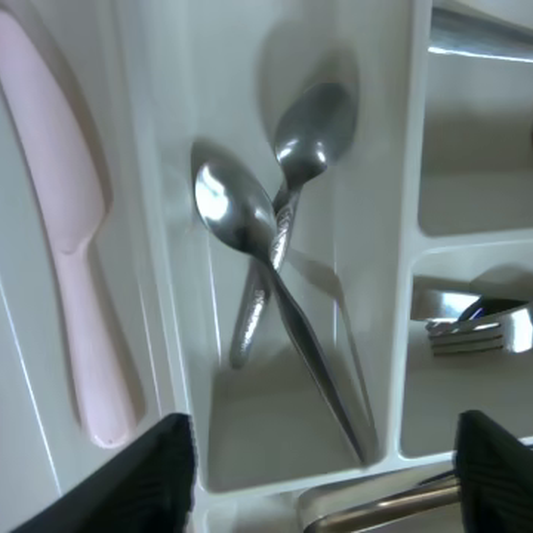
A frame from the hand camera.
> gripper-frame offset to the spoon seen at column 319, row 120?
left: 0.003 m, then up: 0.042 m, then forward: 0.118 m
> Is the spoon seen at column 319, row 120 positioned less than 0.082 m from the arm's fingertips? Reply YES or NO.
NO
